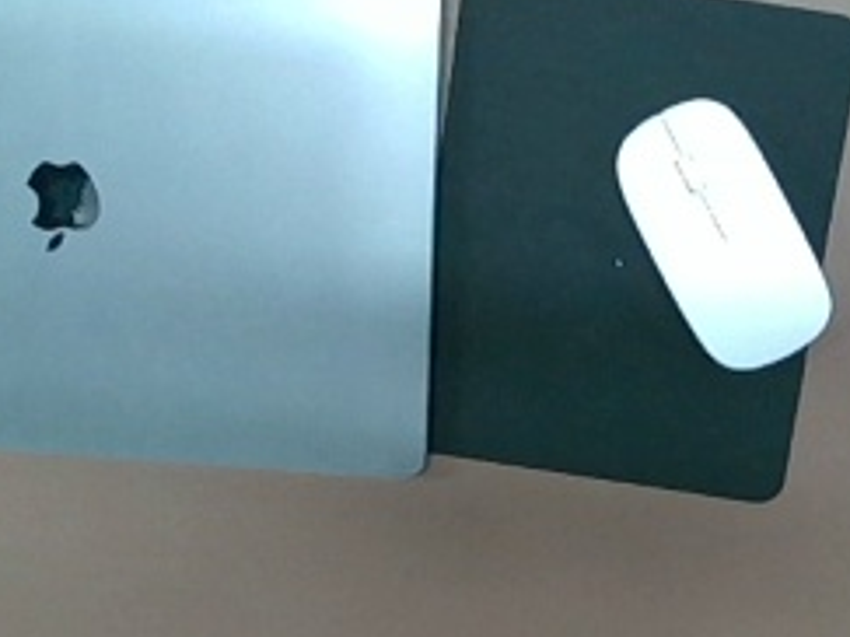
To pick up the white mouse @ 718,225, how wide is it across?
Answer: 5.6cm
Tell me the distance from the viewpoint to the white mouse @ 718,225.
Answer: 52.9cm
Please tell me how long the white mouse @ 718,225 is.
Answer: 11.0cm
